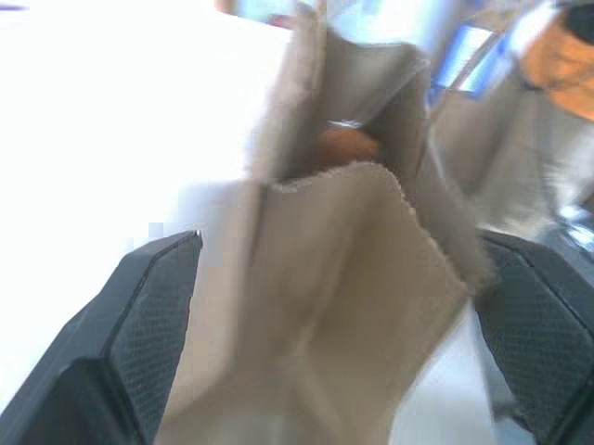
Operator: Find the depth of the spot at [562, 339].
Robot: That's 61 millimeters.
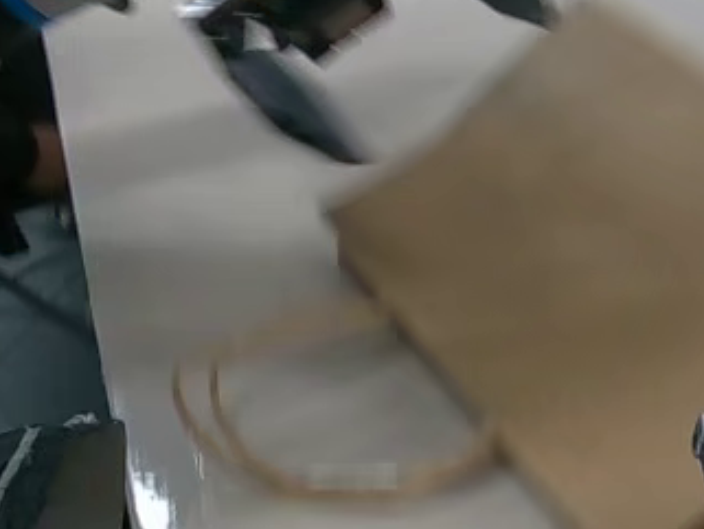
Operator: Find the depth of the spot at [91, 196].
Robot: That's 465 millimeters.
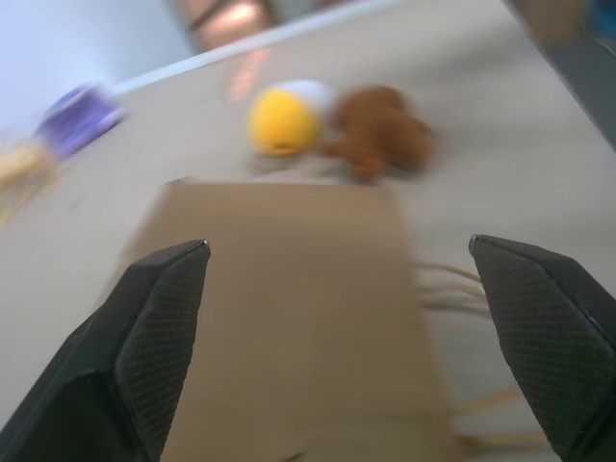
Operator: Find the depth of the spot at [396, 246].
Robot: That's 206 millimeters.
